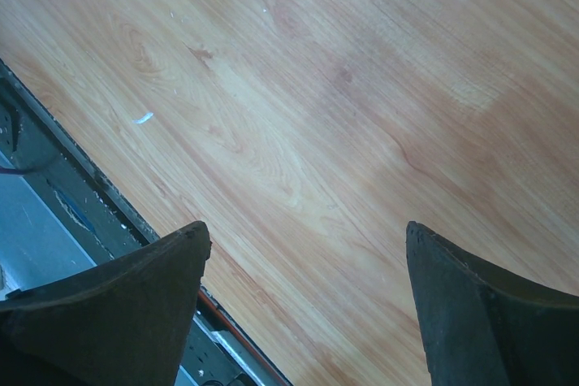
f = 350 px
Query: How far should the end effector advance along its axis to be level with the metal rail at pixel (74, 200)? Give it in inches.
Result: 7.1 inches.
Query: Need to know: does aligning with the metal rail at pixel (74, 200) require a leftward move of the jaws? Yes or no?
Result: Yes.
